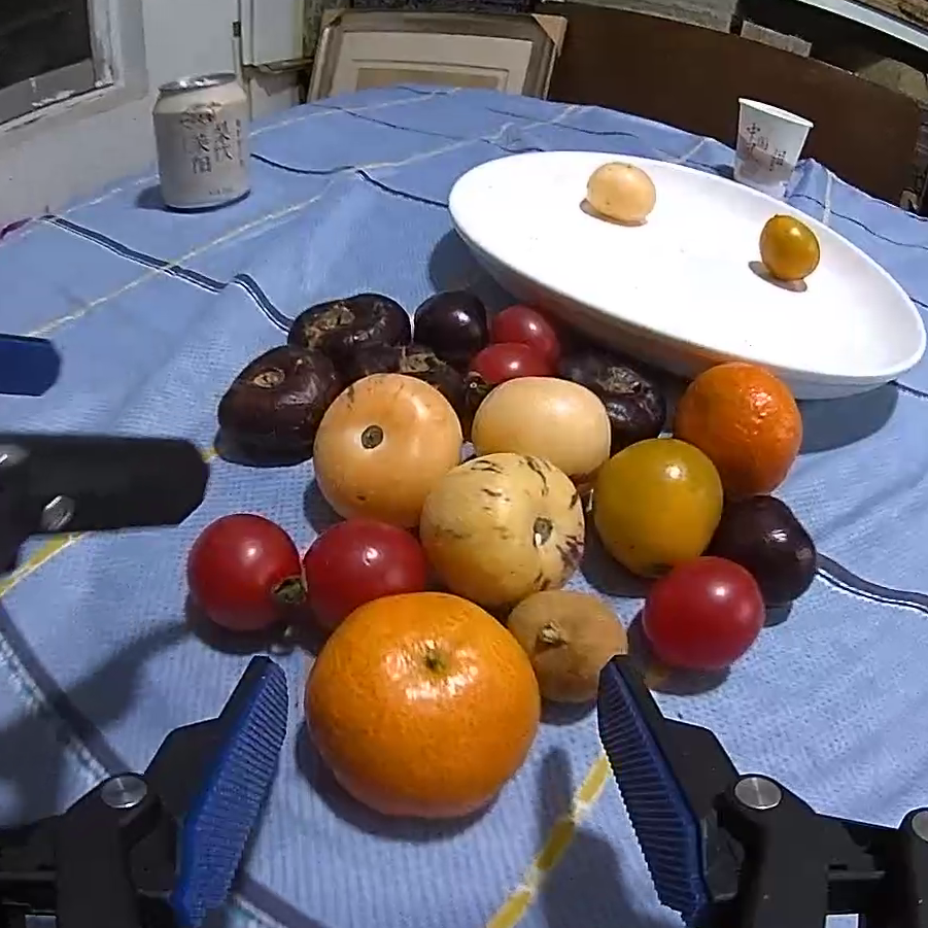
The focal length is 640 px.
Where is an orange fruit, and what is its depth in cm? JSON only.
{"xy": [420, 699], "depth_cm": 10.7}
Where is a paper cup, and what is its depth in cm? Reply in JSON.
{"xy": [769, 133], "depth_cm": 43.9}
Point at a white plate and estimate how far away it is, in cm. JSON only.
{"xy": [673, 290], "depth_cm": 29.1}
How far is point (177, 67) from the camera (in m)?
1.119
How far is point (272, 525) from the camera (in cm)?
15.4
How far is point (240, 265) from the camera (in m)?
0.306
